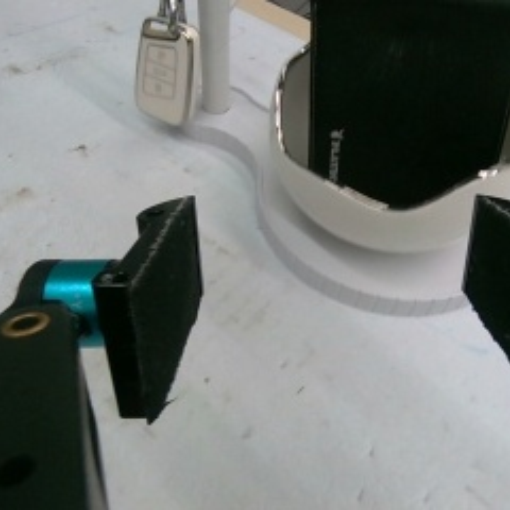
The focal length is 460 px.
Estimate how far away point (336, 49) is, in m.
0.211
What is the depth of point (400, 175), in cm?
24.1
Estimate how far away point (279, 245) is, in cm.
26.3
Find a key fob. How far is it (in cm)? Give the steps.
Pixel: (166, 79)
Opposite edges: (137, 71), (198, 71)
Size in the image = 198 - 137 = 61 px
Physical size ≈ 4.0 cm
Distance = focal length * physical size / size in the image = 460 * 4.0 / 61 = 30.2 cm
